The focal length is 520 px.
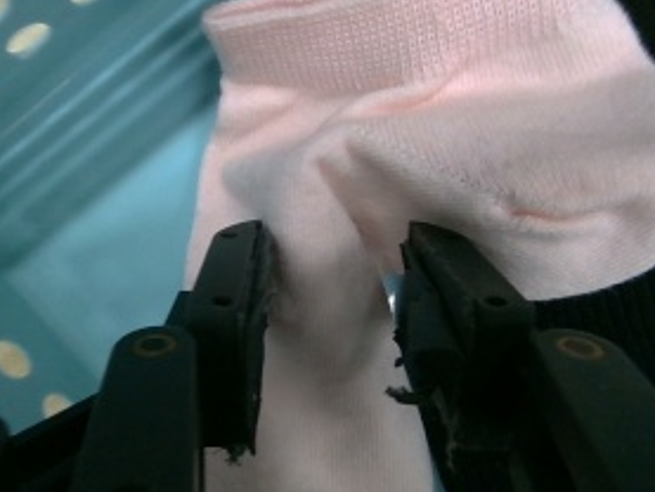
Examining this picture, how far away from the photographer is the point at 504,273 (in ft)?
0.28

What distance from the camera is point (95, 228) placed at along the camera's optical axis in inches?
4.62

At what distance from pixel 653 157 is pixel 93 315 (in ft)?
0.39

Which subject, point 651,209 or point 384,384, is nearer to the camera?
point 651,209

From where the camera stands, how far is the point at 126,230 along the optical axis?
0.389 ft

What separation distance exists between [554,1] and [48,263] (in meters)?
0.12

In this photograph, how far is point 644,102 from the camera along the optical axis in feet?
0.28

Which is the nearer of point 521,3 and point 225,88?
point 521,3

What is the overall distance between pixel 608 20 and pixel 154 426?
92 mm

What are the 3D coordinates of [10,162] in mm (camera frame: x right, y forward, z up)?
(-72, 111, 19)

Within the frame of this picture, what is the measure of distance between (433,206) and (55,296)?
3.60 inches

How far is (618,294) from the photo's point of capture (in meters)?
0.13

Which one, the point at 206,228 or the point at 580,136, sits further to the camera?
the point at 206,228

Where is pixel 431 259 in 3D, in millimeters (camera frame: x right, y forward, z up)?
(16, 81, -2)

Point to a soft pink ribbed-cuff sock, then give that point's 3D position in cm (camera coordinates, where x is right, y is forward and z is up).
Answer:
[452, 143], at (2.1, 8.8, 1.7)

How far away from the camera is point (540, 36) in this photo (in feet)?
0.29

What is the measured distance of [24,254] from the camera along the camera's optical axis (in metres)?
0.12

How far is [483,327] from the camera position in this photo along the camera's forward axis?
0.07 m
